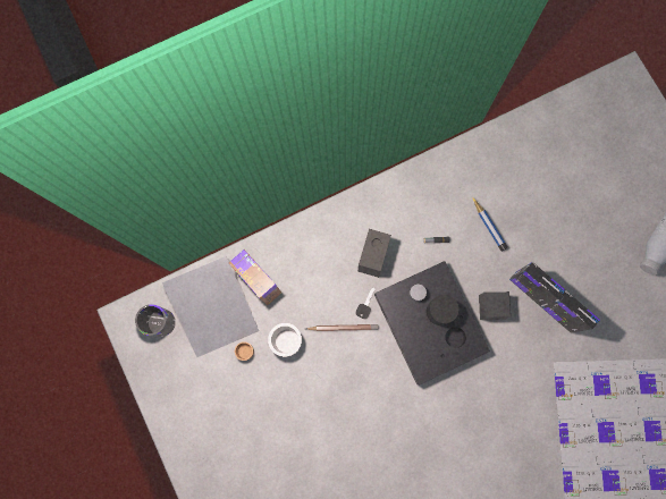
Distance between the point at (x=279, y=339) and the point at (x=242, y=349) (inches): 2.6
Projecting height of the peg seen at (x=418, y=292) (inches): 0.9
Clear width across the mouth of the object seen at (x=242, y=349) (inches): 1.1
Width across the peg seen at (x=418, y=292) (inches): 1.1
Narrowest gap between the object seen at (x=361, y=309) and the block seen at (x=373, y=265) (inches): 0.8
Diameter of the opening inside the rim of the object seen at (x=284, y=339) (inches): 1.8
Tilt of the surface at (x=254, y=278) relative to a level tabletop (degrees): 0
